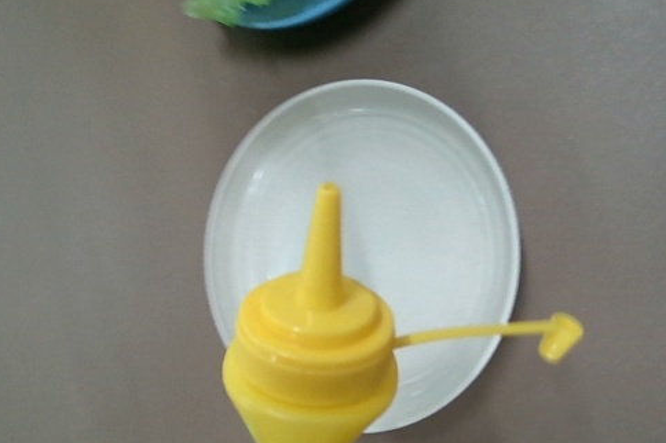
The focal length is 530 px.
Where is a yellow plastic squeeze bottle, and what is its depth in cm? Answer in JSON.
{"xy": [311, 372], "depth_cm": 12.1}
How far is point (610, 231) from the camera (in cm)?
26.2
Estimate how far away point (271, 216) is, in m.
0.36
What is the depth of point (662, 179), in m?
0.25
